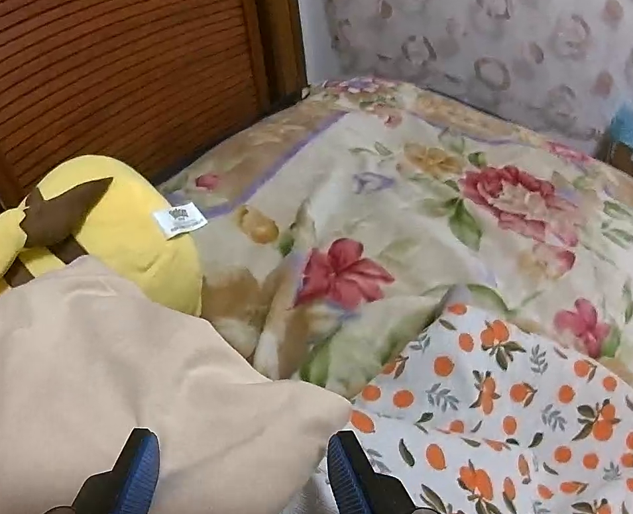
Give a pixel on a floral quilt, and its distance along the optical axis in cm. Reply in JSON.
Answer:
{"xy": [478, 230], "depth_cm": 60.8}

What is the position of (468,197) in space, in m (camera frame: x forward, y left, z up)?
(0.674, -0.261, 0.110)

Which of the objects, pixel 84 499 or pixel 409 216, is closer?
pixel 84 499

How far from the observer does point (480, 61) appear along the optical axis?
4.387 ft

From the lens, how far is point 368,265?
531 mm

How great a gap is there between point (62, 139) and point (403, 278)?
61.3 centimetres

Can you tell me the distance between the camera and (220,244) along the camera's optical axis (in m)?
0.58

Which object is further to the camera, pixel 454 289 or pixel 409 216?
pixel 409 216

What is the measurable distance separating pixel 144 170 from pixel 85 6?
38.0 cm

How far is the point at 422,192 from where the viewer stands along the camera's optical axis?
0.67m

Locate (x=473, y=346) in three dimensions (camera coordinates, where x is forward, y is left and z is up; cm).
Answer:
(37.9, -15.5, -8.0)

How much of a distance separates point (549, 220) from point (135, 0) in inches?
33.38

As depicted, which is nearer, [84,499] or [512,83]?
[84,499]

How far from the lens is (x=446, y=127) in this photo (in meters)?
0.89

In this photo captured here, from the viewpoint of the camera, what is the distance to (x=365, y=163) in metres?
0.74

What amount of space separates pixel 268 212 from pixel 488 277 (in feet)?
1.10

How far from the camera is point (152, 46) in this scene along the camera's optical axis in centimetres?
72.1

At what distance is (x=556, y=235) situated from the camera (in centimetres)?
62.1
